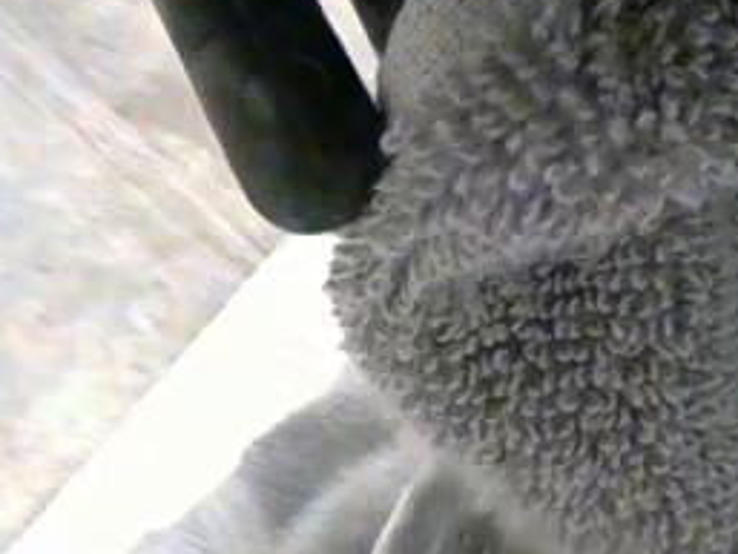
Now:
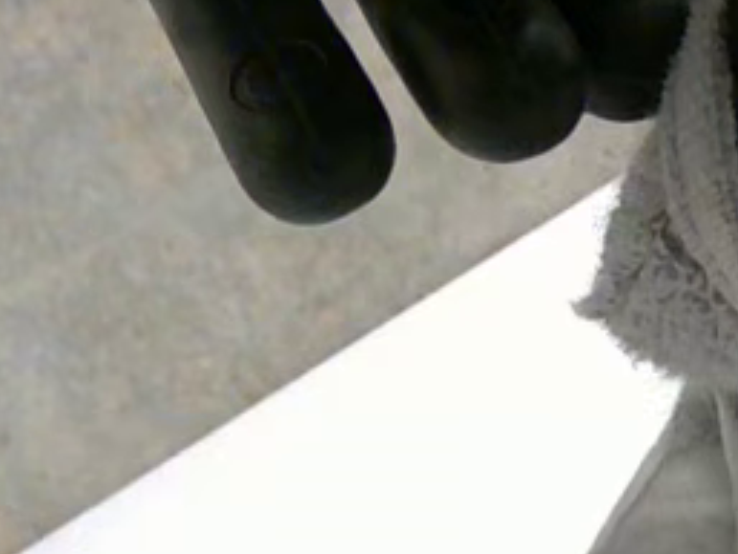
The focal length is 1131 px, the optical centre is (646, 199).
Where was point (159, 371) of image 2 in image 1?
out of view
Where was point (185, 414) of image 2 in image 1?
out of view
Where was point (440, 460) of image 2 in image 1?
out of view
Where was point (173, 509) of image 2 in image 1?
out of view
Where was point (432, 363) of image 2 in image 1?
out of view
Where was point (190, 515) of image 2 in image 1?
out of view
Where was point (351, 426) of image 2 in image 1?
out of view
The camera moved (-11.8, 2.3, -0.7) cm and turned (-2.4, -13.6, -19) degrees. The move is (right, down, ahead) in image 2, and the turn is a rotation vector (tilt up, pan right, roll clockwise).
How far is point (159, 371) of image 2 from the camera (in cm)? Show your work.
In image 1: out of view, so can't triangulate
Depth: about 61.0 cm
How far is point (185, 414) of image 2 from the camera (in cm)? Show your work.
In image 1: out of view, so can't triangulate
Depth: about 61.6 cm
